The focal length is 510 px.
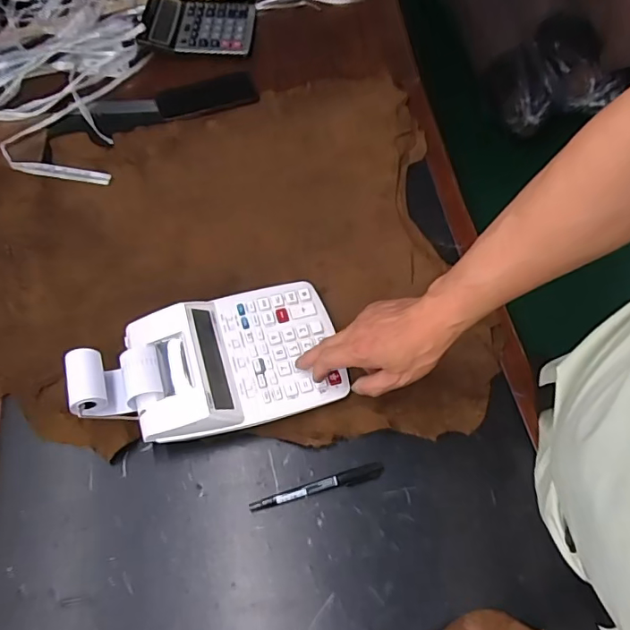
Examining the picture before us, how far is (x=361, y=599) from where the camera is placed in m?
0.467

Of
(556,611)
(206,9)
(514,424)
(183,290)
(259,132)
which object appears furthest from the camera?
(206,9)

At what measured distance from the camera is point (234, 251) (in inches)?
27.09

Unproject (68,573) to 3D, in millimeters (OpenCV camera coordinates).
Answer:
(-239, 250, 487)

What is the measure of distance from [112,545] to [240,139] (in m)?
0.600

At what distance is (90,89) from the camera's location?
90.0cm

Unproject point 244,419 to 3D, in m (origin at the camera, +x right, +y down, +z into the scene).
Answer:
(-0.073, 0.110, 0.532)

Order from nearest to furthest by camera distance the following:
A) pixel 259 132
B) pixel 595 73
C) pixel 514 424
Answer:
pixel 514 424, pixel 259 132, pixel 595 73

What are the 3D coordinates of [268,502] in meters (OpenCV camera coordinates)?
(-0.048, 0.191, 0.512)

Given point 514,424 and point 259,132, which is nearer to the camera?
point 514,424

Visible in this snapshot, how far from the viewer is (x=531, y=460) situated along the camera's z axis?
20.74 inches

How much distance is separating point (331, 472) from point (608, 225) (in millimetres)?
340

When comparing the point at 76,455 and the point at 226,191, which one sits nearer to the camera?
the point at 76,455

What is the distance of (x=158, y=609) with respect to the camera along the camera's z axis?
470 millimetres

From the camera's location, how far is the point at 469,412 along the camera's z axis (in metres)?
0.557

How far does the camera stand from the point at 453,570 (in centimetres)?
47.4

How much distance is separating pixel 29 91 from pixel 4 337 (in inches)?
21.03

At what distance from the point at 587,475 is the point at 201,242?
1.803 ft

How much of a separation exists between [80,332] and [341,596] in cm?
41.9

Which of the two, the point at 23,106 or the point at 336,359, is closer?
the point at 336,359

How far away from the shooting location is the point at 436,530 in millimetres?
495

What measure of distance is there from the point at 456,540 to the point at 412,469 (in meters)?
0.080

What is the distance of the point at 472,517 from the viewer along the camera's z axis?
50.1 centimetres
